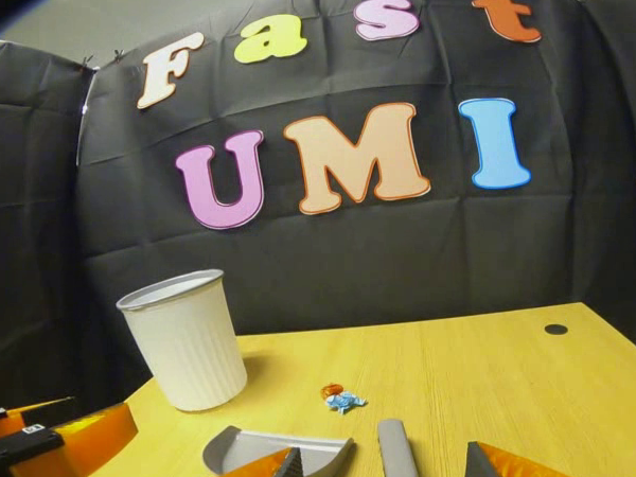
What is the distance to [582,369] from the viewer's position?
463mm

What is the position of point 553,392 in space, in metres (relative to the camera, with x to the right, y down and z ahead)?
(0.402, 0.287, 0.423)

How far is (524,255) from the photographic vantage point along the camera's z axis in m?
0.851

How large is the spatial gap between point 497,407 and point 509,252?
570 mm

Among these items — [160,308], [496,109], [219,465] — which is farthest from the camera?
[496,109]

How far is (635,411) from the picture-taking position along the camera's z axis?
291 millimetres

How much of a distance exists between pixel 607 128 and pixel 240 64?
1.192 metres

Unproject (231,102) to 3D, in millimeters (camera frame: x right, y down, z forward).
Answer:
(-290, -503, 996)

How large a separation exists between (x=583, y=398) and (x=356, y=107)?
0.961m

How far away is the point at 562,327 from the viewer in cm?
67.2

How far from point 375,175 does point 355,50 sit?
47.1 centimetres

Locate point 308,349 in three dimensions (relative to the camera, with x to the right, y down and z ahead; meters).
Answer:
(-0.030, 0.326, 0.850)

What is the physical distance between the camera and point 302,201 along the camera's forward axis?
0.977 metres

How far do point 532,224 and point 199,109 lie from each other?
43.68 inches

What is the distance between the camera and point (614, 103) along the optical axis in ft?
2.387

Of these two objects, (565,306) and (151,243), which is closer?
(565,306)

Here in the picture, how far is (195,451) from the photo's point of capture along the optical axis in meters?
0.463

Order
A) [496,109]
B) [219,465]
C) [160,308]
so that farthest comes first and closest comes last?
[496,109] > [160,308] > [219,465]

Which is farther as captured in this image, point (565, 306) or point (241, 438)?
point (565, 306)

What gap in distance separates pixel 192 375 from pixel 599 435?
73.4 centimetres

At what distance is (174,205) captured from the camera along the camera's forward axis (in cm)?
106.8

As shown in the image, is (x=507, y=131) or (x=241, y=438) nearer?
(x=241, y=438)

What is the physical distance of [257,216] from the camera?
1.011 meters
